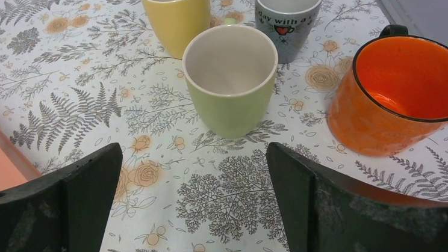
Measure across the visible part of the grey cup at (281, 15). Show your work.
True span: about 6.6 cm
Edges: (255, 5), (312, 27)
Span in the image = sqrt((312 - 255)^2 + (27 - 5)^2) = 61 px
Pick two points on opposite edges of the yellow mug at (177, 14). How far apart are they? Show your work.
True span: about 7.5 cm
Edges: (146, 14), (209, 14)
Span in the image = 209 - 146 = 63 px
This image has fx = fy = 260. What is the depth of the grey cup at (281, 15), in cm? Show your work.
Distance from the camera = focal length * true span / span in the image = 260 * 6.6 / 61 = 28.1 cm
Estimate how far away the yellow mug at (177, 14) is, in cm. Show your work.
Distance from the camera = focal length * true span / span in the image = 260 * 7.5 / 63 = 31.0 cm
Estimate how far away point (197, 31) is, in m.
0.321
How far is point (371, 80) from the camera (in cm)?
27.6
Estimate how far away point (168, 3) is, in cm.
27.2
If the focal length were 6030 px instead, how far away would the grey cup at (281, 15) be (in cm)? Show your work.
Distance from the camera = focal length * true span / span in the image = 6030 * 6.6 / 61 = 652.4 cm
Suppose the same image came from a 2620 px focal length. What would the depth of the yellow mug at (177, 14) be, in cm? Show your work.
Distance from the camera = focal length * true span / span in the image = 2620 * 7.5 / 63 = 311.9 cm
